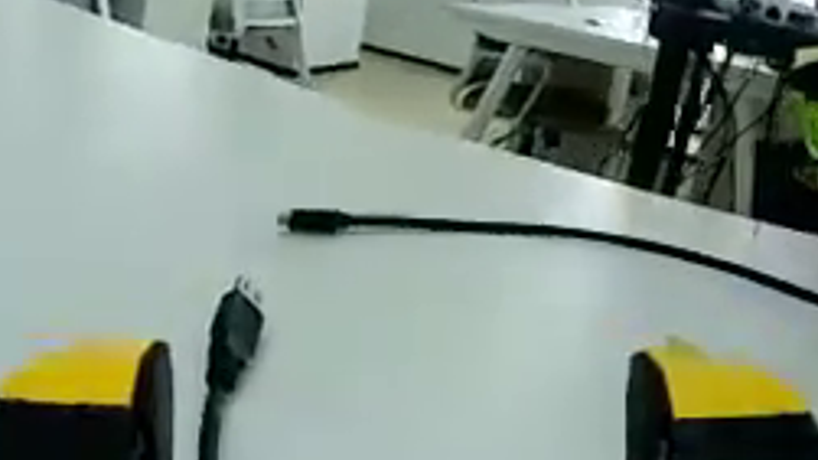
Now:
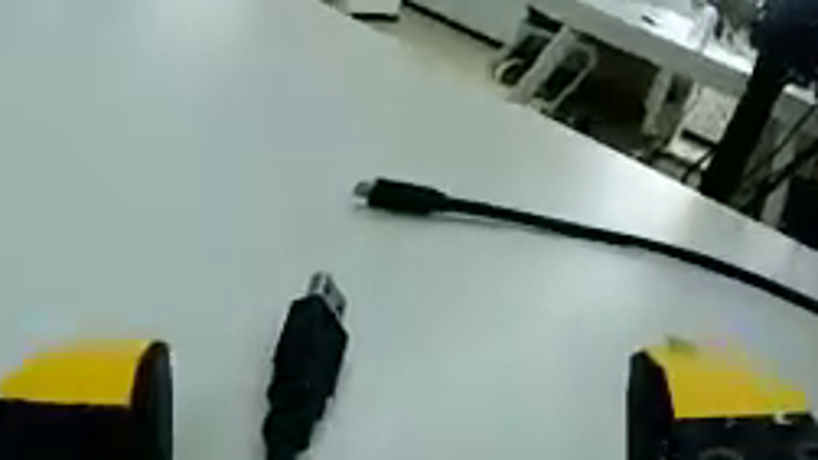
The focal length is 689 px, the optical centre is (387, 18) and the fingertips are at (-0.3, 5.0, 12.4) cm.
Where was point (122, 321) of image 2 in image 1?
[116, 339]
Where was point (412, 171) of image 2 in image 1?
[326, 200]
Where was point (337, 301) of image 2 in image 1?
[254, 293]
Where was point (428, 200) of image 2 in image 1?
[334, 220]
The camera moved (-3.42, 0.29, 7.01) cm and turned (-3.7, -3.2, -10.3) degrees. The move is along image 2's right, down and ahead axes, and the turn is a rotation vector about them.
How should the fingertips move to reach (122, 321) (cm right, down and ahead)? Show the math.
In image 1: (116, 339)
Lens distortion: too large to triangulate
Depth ≈ 14.5 cm
Right of the camera ≈ -6.4 cm
Down from the camera ≈ 7.3 cm
Offset = (right, down, depth) - fingertips = (-6.4, 7.3, 14.5) - (-0.3, 5.0, 12.4) = (-6.1, 2.3, 2.1) cm
Between the fingers? no
